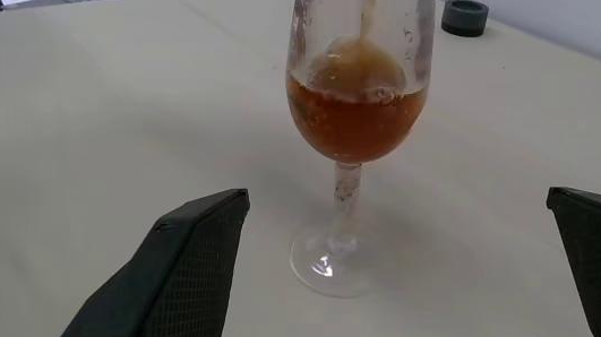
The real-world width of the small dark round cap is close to 6 centimetres.
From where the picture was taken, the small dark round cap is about 61 centimetres away.
